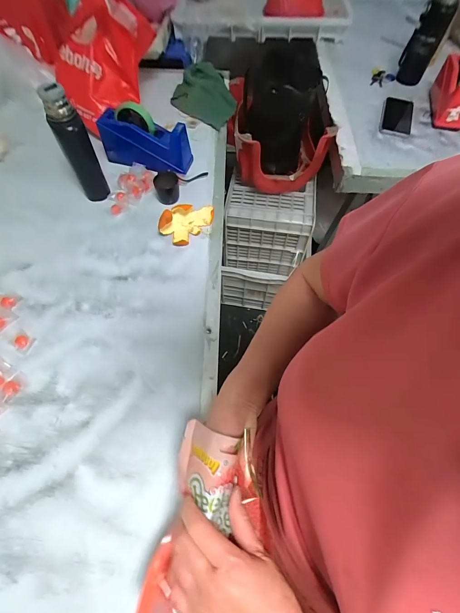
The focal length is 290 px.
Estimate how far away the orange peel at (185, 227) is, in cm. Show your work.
Edges: (158, 223), (212, 223)
Physical size ≈ 11.2 cm
Size in the image = 212 - 158 = 54 px
Distance = focal length · physical size / size in the image = 290 · 11.2 / 54 = 60.1 cm
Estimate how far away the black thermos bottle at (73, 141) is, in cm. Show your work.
Edges: (45, 83), (105, 199)
Physical size ≈ 25.8 cm
Size in the image = √((105 - 45)² + (199 - 83)²) = 131 px
Distance = focal length · physical size / size in the image = 290 · 25.8 / 131 = 57.1 cm
